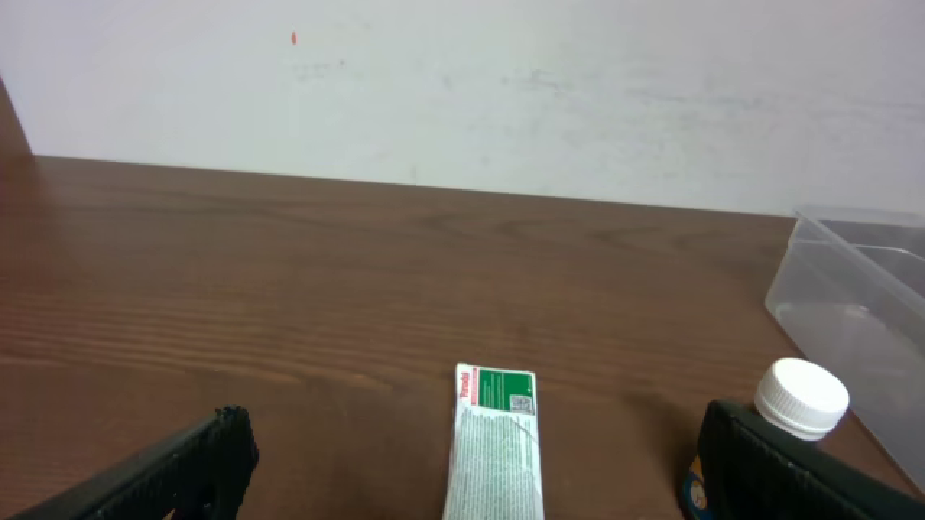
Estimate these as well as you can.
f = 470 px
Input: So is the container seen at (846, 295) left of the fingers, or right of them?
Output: Right.
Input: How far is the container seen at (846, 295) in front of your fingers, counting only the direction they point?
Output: 9.1 in.
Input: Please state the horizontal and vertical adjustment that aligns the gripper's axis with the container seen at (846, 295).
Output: 11.1 in right, then 4.1 in down.
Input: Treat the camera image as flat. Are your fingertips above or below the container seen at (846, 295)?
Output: Below.
